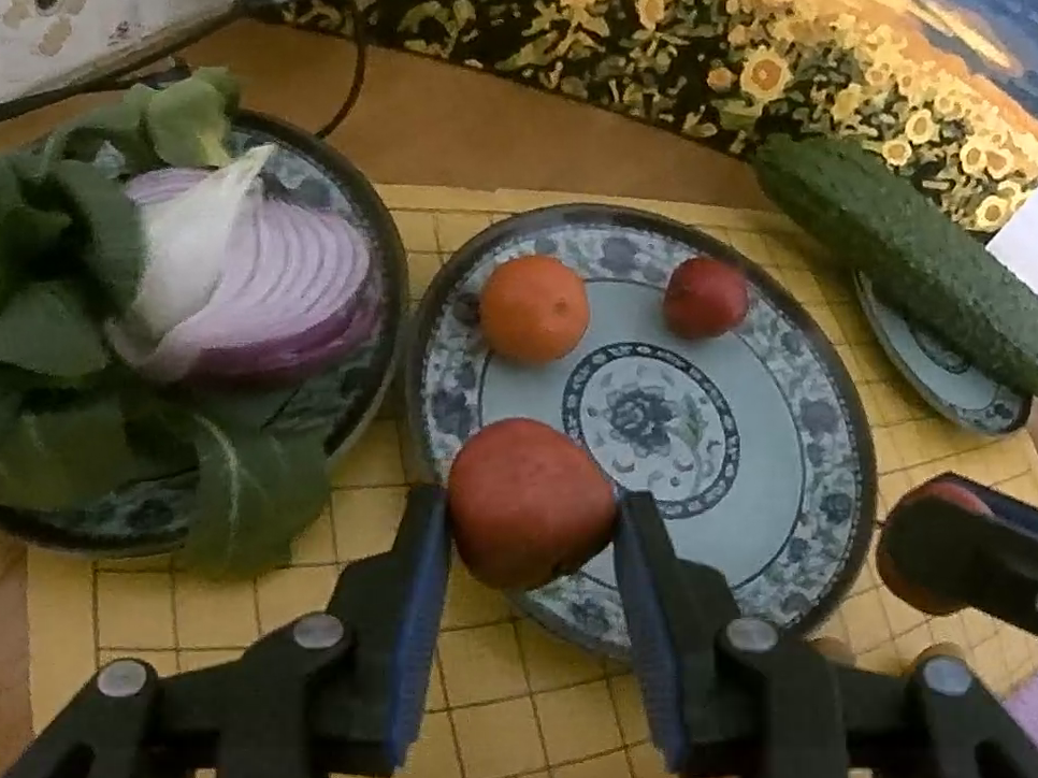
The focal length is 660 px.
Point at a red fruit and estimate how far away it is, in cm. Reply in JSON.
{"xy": [530, 503], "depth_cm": 10.6}
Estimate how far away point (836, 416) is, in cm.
23.8
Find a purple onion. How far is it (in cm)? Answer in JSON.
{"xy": [275, 293], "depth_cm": 15.2}
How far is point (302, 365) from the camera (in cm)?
15.2
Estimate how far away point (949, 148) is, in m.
0.33
